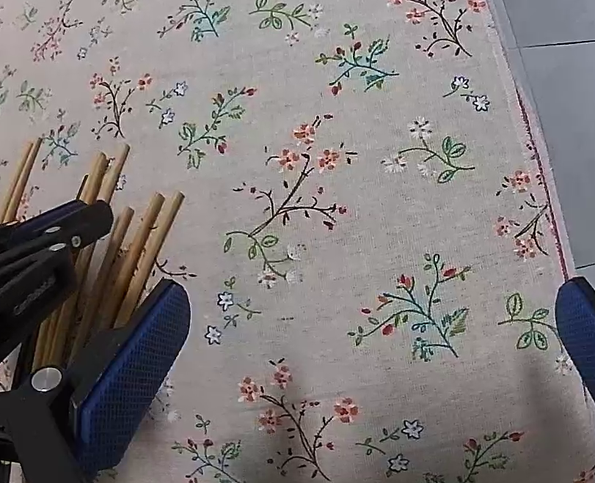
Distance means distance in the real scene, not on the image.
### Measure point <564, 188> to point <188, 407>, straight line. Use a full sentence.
The segment joining point <564, 188> and point <188, 407> has a length of 468 millimetres.

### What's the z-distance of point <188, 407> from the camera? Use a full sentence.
Point <188, 407> appears at a camera distance of 212 millimetres.

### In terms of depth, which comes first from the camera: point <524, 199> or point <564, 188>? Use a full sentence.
Out of point <524, 199> and point <564, 188>, closest to the camera is point <524, 199>.

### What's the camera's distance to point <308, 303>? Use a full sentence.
Looking through the camera, point <308, 303> is about 203 millimetres away.

